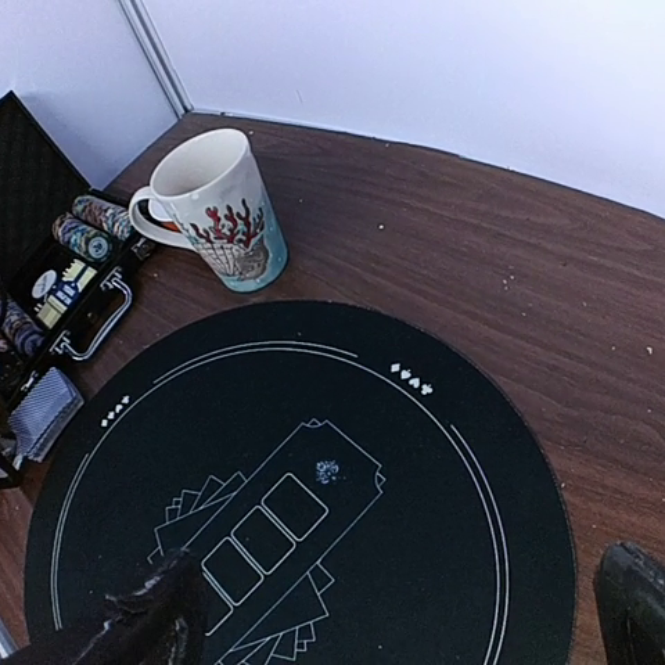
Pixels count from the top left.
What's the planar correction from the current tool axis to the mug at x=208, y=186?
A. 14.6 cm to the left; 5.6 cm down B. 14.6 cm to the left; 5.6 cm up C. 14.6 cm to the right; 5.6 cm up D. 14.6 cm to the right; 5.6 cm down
B. 14.6 cm to the left; 5.6 cm up
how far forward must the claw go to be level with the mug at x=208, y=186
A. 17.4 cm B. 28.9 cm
B. 28.9 cm
